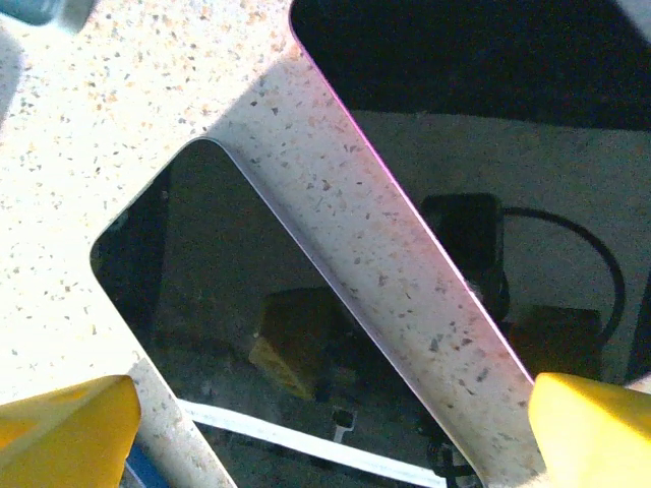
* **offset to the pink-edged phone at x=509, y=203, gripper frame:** 4.8 cm right; 3.5 cm up; 3.4 cm forward
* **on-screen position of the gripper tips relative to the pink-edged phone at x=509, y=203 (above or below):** below
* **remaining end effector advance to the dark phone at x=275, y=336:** 3.4 cm
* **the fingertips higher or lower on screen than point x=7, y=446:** higher
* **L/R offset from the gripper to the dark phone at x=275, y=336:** 1.8 cm left
